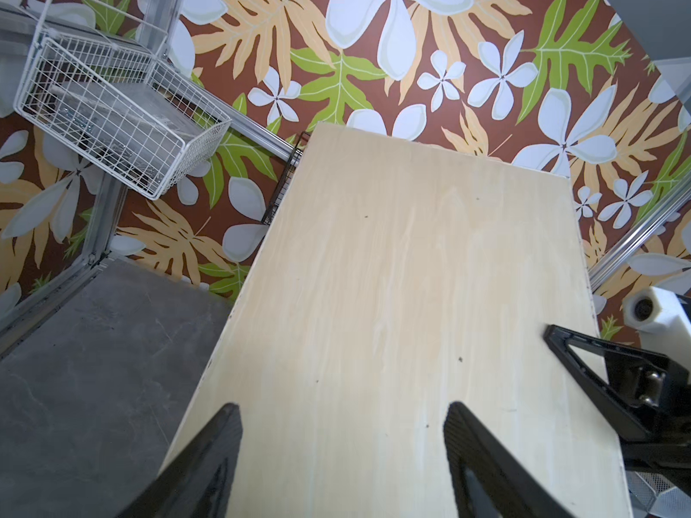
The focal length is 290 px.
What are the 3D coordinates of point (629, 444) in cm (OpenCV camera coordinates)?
(19.7, 12.1, 20.4)

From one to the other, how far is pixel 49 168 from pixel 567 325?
2.210 feet

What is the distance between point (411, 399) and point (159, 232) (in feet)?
2.274

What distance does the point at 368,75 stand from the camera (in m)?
0.577

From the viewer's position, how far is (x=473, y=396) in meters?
0.210

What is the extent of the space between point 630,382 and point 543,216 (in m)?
0.161

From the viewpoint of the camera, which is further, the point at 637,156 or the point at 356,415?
the point at 637,156

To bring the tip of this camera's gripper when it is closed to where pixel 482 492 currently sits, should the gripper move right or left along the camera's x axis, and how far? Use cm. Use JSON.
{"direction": "right", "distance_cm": 3.8}

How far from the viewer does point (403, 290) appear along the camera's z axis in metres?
0.247

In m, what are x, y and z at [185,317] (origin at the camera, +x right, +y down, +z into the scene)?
(-0.348, 0.119, 0.630)

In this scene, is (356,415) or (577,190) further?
(577,190)

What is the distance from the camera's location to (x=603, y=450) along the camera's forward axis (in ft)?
0.664

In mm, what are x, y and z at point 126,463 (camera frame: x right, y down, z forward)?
(-299, 261, 393)

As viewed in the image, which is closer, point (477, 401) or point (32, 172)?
point (477, 401)

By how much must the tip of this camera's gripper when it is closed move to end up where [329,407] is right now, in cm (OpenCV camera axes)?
(-1.0, 4.3, 9.8)

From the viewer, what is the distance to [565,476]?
0.191 meters

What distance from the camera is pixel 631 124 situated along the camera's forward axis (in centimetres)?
68.5

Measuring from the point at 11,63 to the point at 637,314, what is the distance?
0.650m

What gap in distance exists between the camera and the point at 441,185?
32.1cm

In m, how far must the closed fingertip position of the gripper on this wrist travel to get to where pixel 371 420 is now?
0.111

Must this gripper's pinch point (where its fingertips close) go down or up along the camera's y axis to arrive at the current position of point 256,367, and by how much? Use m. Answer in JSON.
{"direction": "down", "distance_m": 0.020}

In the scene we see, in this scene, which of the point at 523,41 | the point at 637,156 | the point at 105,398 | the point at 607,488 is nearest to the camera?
the point at 607,488

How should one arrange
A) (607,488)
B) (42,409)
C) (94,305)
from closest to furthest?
1. (607,488)
2. (42,409)
3. (94,305)

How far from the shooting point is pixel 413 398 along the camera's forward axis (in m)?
0.204

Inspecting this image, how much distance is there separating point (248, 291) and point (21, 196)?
1.379 feet

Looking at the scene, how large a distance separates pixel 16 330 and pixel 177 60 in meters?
0.505

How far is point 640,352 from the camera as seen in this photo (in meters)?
0.217
